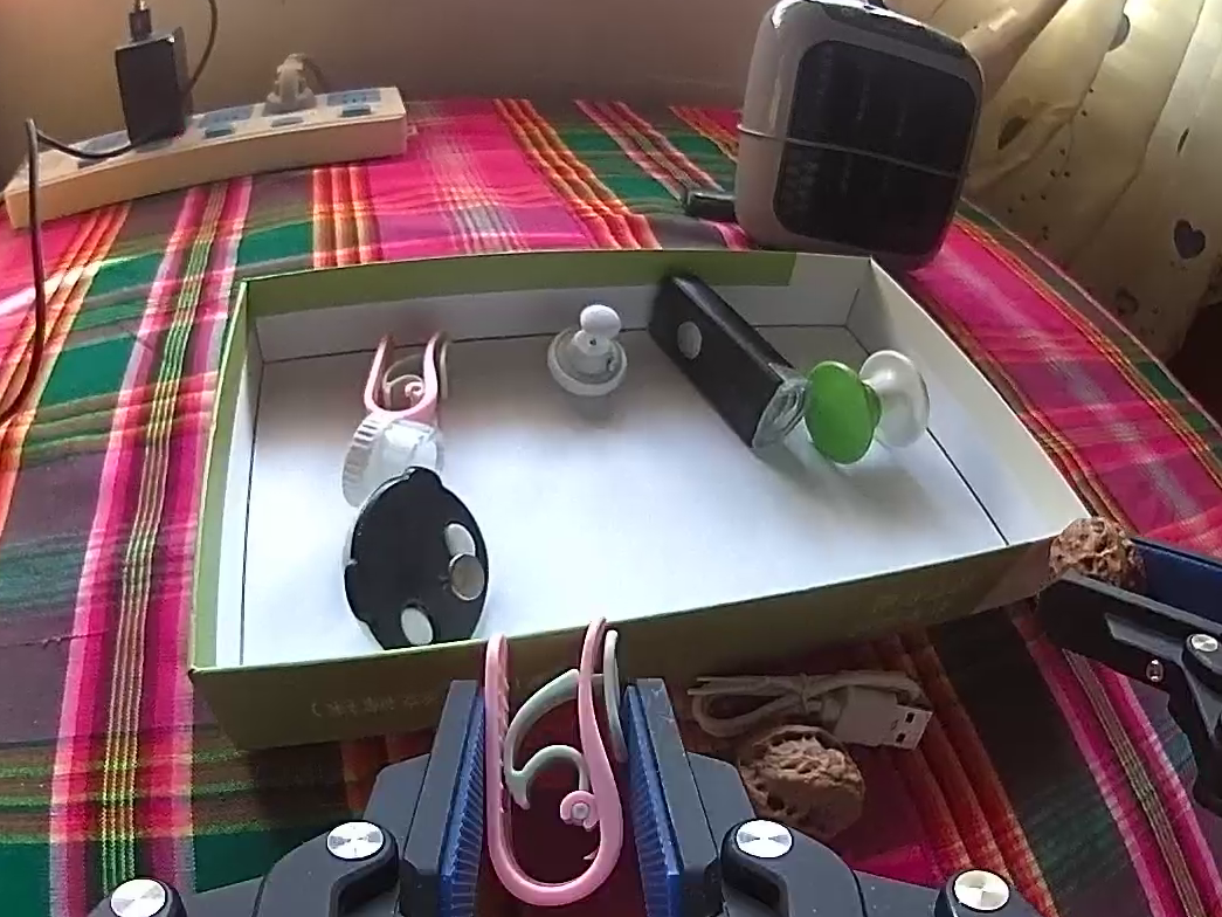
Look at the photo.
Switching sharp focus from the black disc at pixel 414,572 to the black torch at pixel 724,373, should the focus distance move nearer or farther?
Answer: farther
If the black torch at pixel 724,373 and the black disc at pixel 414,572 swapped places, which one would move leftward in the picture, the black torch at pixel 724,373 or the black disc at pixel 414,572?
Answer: the black torch
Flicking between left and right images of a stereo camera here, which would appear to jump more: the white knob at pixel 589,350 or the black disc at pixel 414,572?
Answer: the black disc
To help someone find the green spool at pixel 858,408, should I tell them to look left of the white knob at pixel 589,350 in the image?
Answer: no
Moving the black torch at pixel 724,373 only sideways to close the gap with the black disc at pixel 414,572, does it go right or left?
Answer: left
